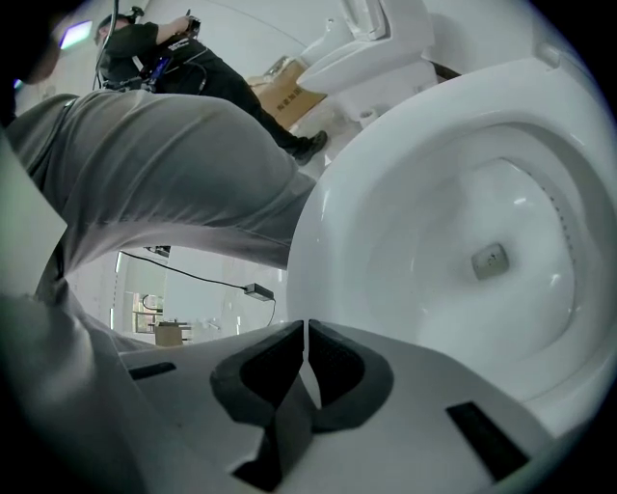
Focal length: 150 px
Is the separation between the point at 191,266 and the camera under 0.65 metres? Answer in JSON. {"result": false}
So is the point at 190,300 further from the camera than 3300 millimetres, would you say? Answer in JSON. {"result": false}
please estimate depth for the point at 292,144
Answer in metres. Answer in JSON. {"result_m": 0.811}
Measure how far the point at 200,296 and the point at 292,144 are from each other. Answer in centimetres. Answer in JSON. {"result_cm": 206.7}
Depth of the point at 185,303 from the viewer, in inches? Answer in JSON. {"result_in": 61.4}
